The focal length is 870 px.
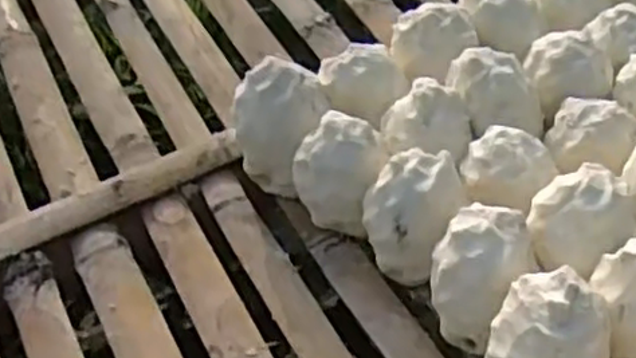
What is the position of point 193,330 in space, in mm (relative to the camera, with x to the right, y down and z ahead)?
(-103, 128, 741)

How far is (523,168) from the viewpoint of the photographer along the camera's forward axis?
693 mm

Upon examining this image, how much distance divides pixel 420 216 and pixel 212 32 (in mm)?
428

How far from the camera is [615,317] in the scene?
59.1 cm

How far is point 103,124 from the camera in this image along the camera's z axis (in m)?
0.925

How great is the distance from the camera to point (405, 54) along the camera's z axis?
0.828 meters

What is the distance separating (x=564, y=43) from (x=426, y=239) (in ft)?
0.751

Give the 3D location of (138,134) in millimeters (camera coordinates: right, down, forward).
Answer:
(-177, -44, 899)

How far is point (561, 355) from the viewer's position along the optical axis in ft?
1.812

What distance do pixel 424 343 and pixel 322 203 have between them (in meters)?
0.147

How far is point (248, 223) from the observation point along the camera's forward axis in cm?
80.7

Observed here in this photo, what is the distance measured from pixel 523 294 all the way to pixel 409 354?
0.140 metres

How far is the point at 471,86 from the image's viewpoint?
75.4cm

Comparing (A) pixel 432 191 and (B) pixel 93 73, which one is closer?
(A) pixel 432 191

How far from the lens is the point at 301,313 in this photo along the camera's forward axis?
726 millimetres

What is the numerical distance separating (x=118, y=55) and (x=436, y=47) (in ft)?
1.252

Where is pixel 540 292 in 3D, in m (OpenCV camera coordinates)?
(0.149, 0.077, 0.569)

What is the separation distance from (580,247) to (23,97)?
0.626 m

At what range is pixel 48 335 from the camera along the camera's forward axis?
75.1 cm
